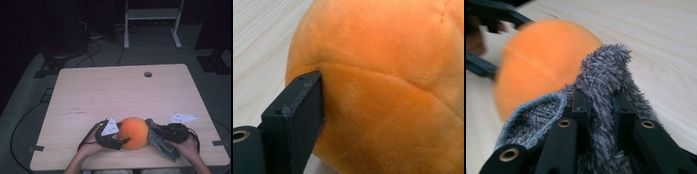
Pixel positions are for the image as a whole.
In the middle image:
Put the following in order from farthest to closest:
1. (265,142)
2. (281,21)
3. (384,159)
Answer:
(281,21)
(384,159)
(265,142)

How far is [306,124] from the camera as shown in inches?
3.00

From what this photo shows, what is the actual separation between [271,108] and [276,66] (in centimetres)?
15.2

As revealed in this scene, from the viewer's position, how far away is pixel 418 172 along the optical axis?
8.6cm

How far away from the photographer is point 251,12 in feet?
0.874

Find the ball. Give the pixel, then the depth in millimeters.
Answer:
(406, 66), 79 millimeters

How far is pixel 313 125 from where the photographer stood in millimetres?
83

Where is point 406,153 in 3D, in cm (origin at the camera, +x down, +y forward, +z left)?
(2.4, 8.5, -2.1)

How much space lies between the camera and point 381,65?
3.21 inches

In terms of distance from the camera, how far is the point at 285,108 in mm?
67

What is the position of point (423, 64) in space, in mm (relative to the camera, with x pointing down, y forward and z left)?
(-8, 78, -26)

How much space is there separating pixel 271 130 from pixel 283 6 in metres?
0.227

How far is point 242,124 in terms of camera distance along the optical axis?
0.184 meters

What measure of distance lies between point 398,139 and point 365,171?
0.021 metres

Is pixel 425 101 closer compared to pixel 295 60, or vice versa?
pixel 425 101

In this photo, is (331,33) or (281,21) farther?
(281,21)

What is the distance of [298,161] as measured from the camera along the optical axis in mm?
72
